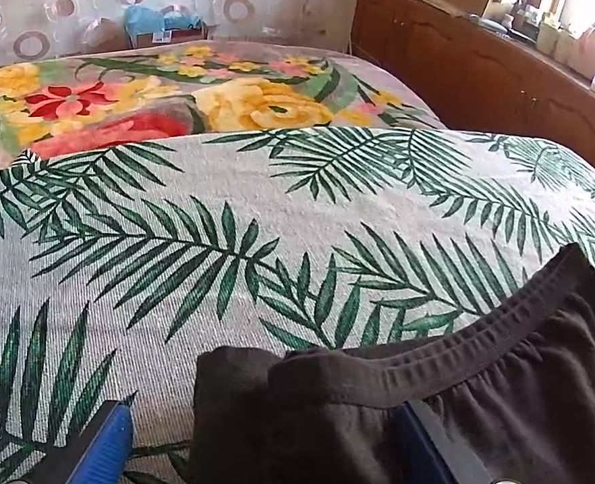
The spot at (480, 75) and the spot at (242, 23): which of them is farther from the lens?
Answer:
That's the spot at (242, 23).
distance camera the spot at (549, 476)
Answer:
About 0.11 meters from the camera.
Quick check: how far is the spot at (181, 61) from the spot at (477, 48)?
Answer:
Roughly 1.08 meters in a straight line.
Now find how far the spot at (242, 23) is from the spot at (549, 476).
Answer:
roughly 1.97 meters
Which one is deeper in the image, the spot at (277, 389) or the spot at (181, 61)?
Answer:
Probably the spot at (181, 61).
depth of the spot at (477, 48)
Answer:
Depth: 1.37 meters.
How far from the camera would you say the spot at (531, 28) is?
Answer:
1.41 meters or so.
